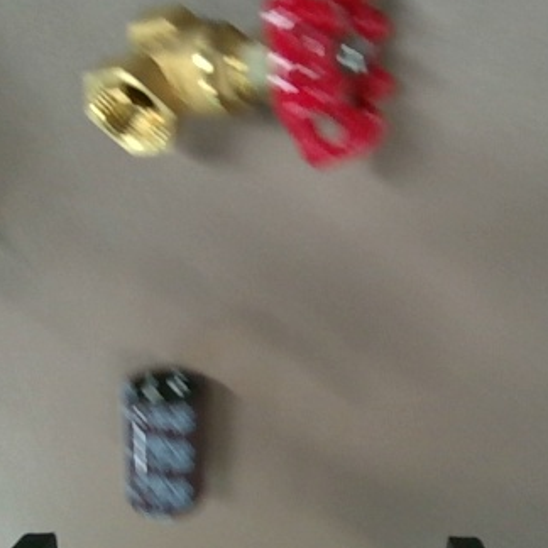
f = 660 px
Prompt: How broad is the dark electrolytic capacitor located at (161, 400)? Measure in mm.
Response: Probably around 26 millimeters.

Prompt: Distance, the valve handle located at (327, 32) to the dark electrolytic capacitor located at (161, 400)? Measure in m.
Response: 0.130 meters or so.

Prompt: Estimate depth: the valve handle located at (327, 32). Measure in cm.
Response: The depth is 13.9 centimeters.

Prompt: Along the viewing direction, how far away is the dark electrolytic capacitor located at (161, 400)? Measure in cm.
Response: The dark electrolytic capacitor located at (161, 400) sits about 22.0 centimeters away.

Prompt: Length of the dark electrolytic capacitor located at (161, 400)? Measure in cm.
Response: 5.2 centimeters or so.

